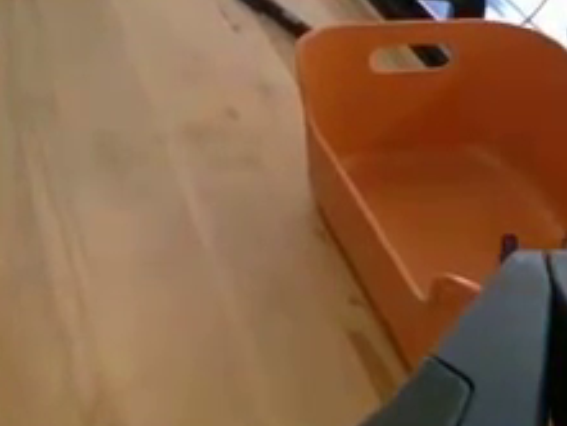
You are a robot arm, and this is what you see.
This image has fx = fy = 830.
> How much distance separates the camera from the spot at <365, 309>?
14.4 inches
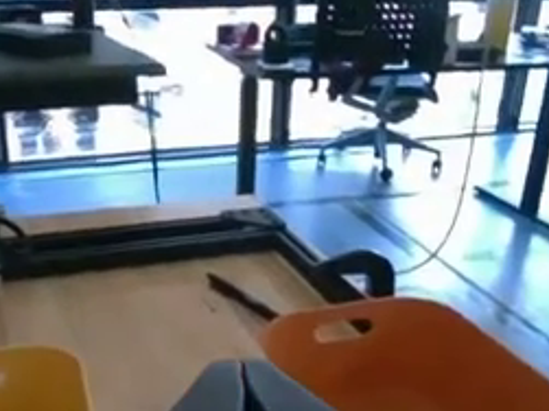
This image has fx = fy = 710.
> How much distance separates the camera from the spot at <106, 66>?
43.6 inches
